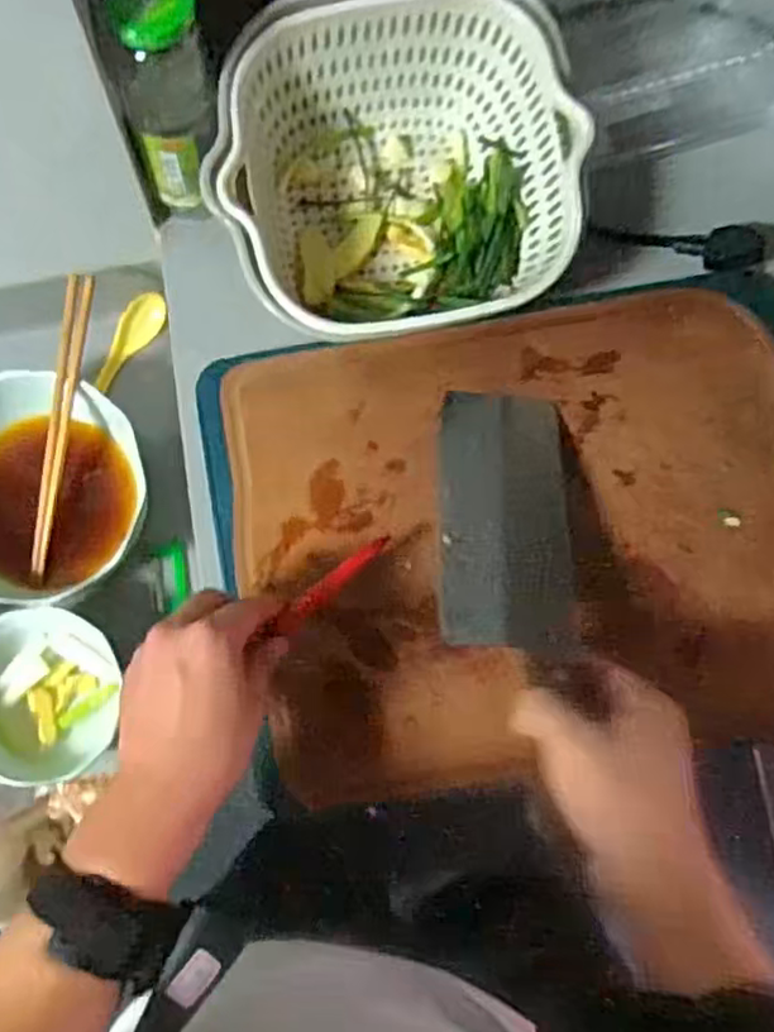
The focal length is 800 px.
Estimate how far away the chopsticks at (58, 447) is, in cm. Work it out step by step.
Edge pixels: (82, 275), (39, 585)
True span ≈ 23.6 cm
Apparent span = √((82 - 39)² + (585 - 275)²) = 313 px
Distance = focal length × true span / apparent span = 800 × 23.6 / 313 = 60.3 cm
